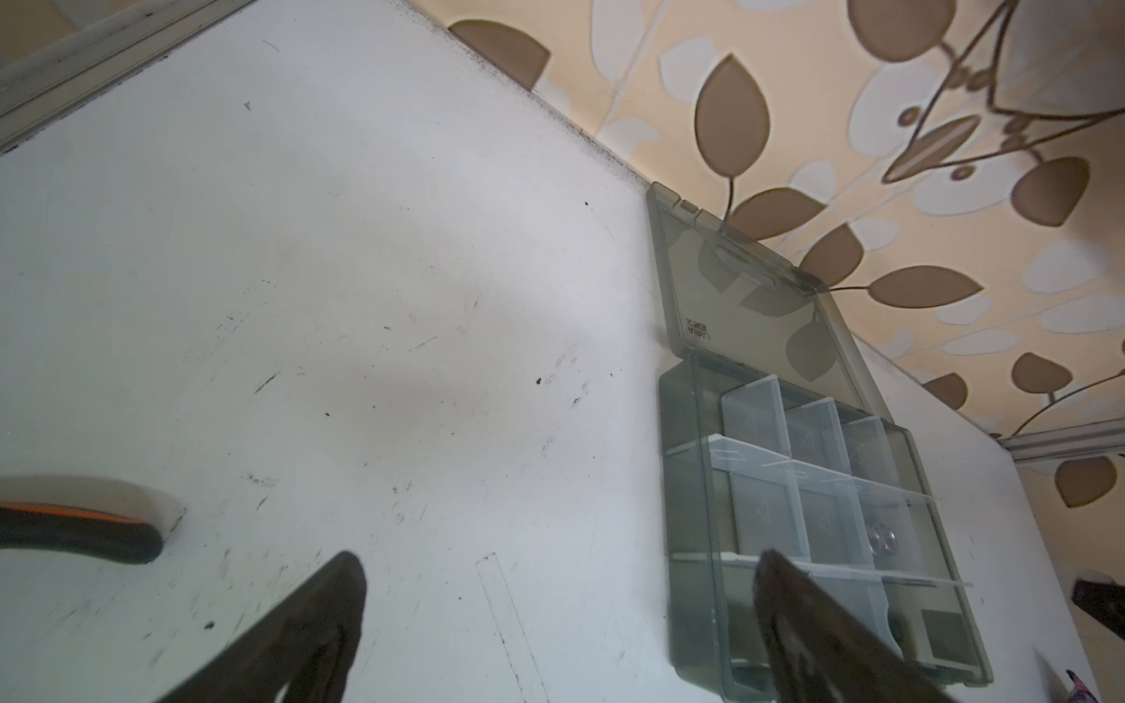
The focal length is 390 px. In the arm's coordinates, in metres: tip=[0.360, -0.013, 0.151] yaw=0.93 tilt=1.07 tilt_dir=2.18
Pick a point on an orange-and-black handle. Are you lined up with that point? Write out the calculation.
Orange-and-black handle: pixel (99, 540)
Spot straight below the gripper: (427, 580)
Offset right in the picture ≈ -0.123 m
Offset up in the picture ≈ 0.012 m
Picture right, in the arm's axes = (cos(yaw), sin(yaw)) = (cos(0.93), sin(0.93)) = (0.598, 0.802)
Picture up, in the arm's axes = (-sin(yaw), cos(yaw)) = (-0.802, 0.598)
Move = offset right × picture right + offset up × picture up = -0.123 × (0.598, 0.802) + 0.012 × (-0.802, 0.598) = (-0.083, -0.091) m
Goal = tip + move = (0.360, -0.013) + (-0.083, -0.091) = (0.277, -0.104) m
Distance to move = √((-0.083)² + (-0.091)²) = 0.123 m
Lined up (within 0.02 m)? 0.123 ≥ 0.02, so no
